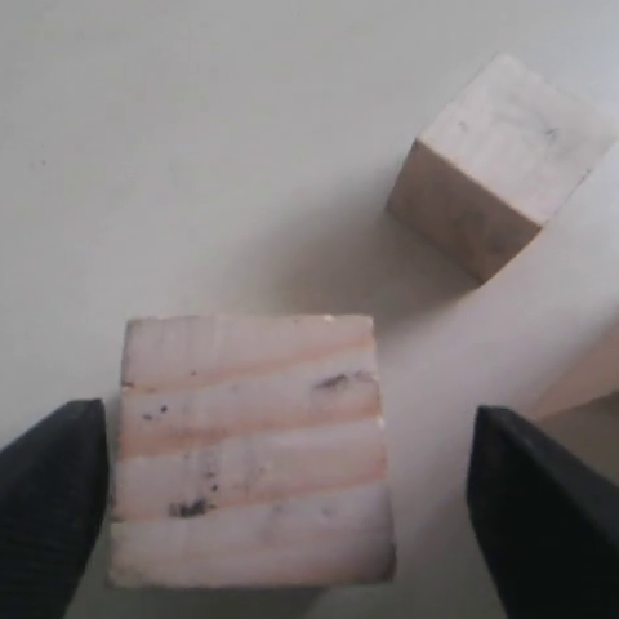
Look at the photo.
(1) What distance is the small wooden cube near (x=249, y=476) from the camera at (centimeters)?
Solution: 10.8 cm.
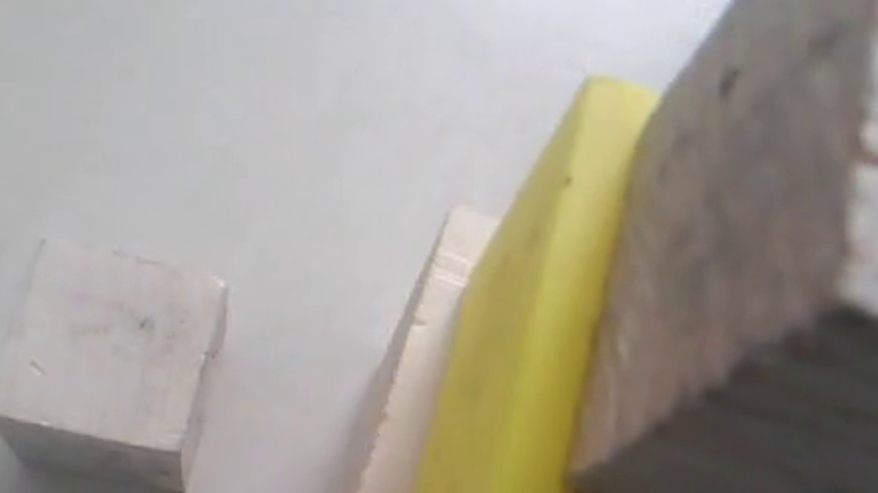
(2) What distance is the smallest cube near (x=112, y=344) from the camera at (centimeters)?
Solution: 20.0 cm.
